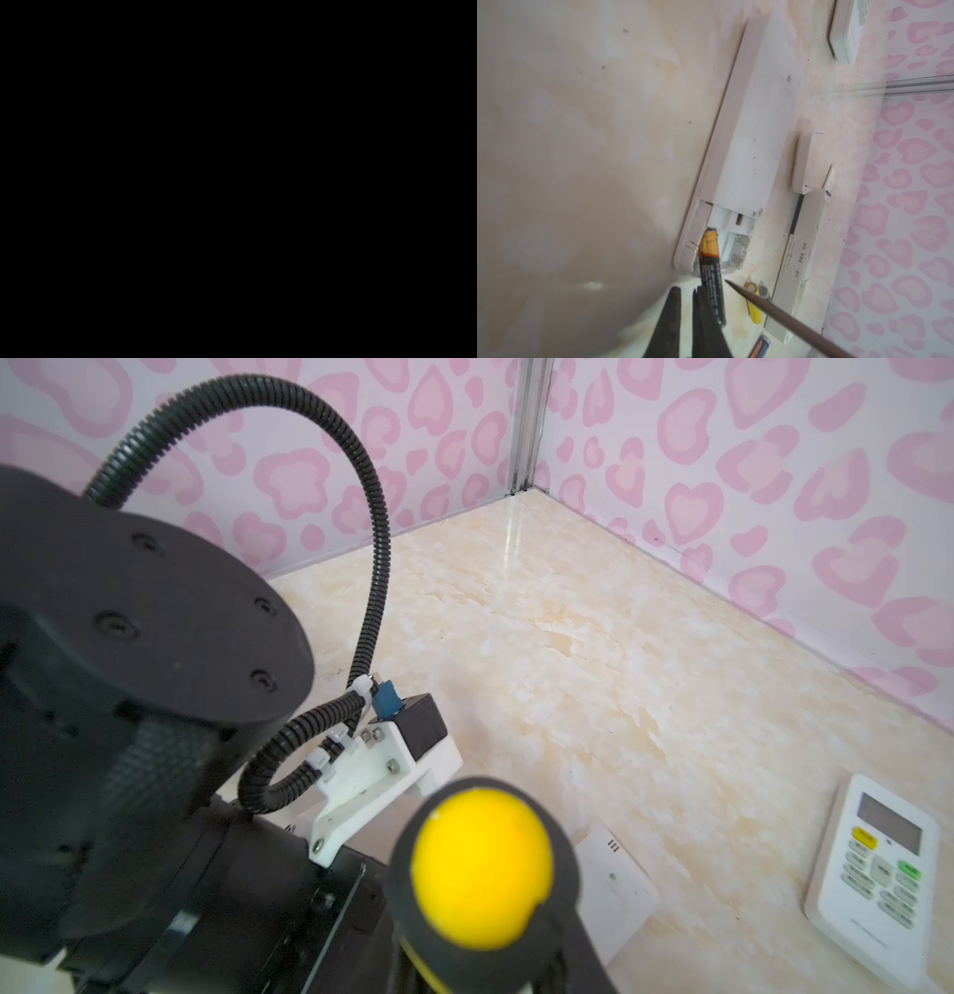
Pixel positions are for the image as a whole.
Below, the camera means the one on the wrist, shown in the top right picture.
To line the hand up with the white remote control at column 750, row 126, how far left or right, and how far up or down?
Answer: 1.2 inches to the right and 2.6 inches up
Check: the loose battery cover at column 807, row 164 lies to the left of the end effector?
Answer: no
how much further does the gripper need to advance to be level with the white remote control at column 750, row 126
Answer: approximately 1.4 inches
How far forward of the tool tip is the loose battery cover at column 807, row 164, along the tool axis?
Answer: approximately 4.1 inches
